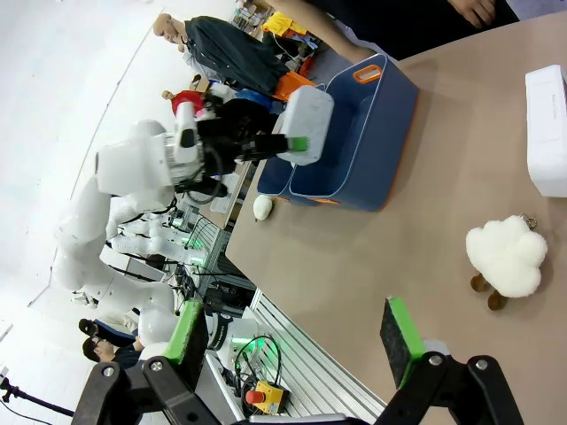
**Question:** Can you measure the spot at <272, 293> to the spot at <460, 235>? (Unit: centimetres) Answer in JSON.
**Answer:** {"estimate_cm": 48.8}

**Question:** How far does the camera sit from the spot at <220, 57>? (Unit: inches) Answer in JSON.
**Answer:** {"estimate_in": 71.6}

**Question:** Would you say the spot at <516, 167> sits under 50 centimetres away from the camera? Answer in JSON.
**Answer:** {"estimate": true}

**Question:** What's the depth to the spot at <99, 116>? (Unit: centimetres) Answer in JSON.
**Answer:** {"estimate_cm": 380.3}

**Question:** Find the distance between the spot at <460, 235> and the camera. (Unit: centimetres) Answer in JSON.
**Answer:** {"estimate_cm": 36.4}

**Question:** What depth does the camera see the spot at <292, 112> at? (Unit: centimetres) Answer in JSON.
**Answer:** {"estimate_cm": 52.7}

